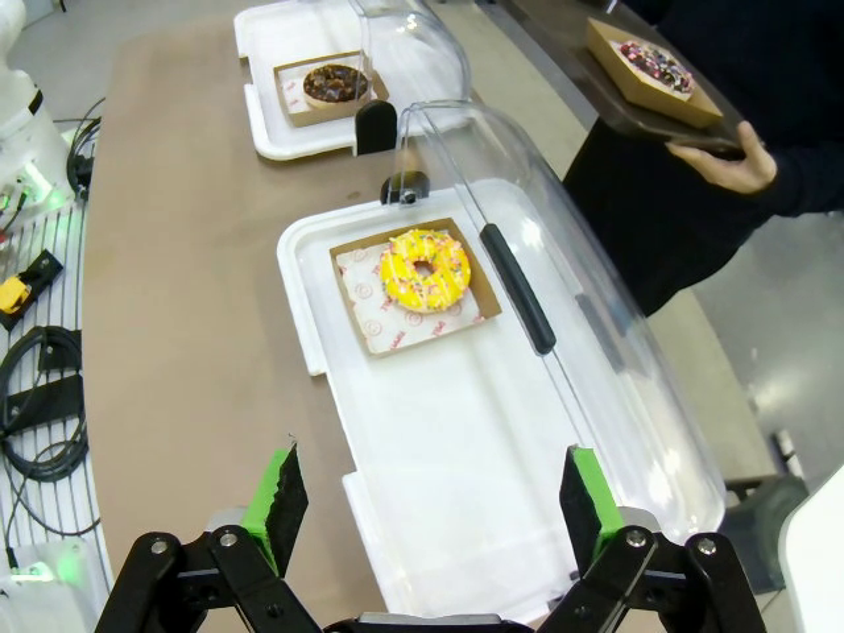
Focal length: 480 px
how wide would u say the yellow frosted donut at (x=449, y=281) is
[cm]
9.3 centimeters
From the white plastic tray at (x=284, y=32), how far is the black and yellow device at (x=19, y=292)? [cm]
63.5 centimeters
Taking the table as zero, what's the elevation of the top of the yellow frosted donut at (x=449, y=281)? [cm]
3.9 centimeters
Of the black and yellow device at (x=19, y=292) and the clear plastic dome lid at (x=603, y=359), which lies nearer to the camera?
the clear plastic dome lid
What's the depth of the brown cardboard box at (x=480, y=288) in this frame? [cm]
49.6 centimeters
